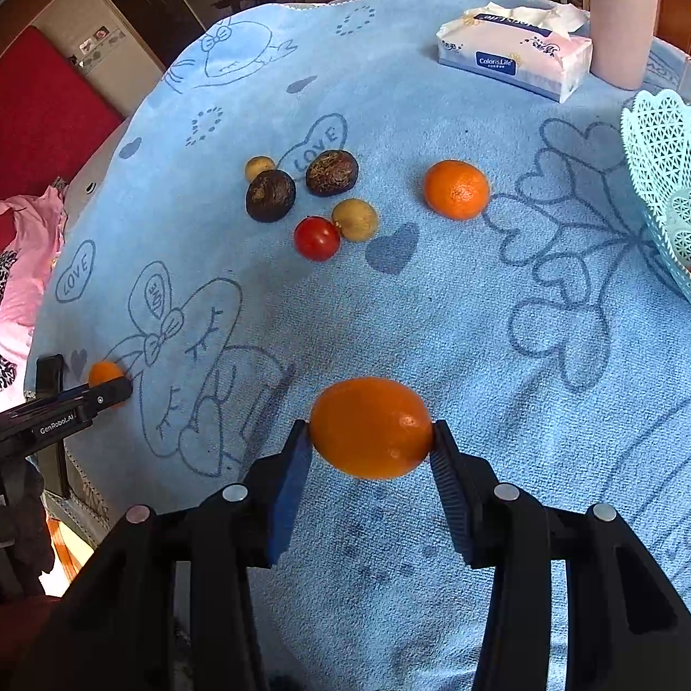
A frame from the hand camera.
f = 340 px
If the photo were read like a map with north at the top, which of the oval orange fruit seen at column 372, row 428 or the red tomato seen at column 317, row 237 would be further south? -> The oval orange fruit.
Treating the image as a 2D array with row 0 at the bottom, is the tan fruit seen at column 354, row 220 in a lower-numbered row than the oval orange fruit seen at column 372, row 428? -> No.
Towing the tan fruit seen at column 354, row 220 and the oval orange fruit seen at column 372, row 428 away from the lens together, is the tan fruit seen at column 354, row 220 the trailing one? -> No.
